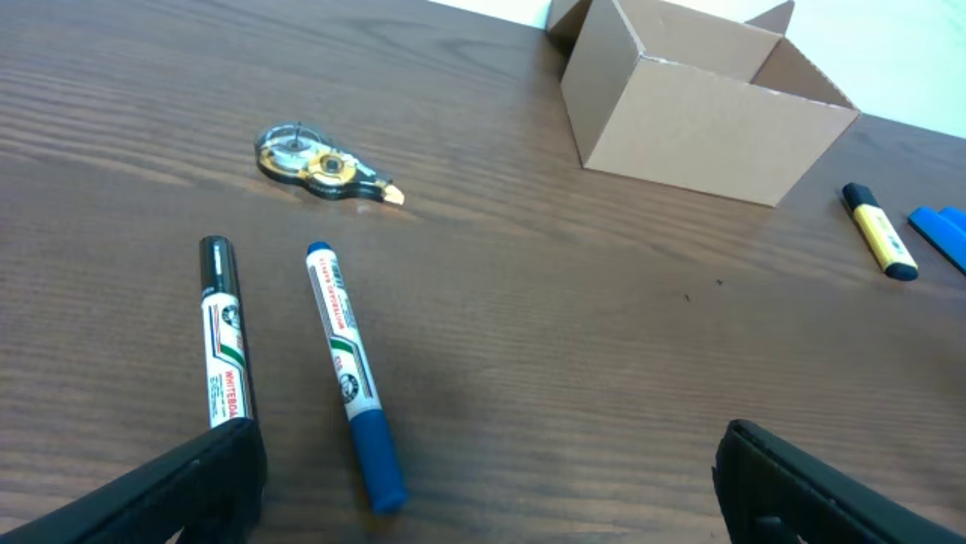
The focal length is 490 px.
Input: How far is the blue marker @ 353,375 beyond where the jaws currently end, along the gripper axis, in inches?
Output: 4.1 inches.
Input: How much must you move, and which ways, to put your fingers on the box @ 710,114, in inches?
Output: Right by 6.5 inches, up by 0.7 inches and forward by 12.1 inches.
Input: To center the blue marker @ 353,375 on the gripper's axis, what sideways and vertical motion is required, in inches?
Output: Left by 2.3 inches and down by 2.5 inches.
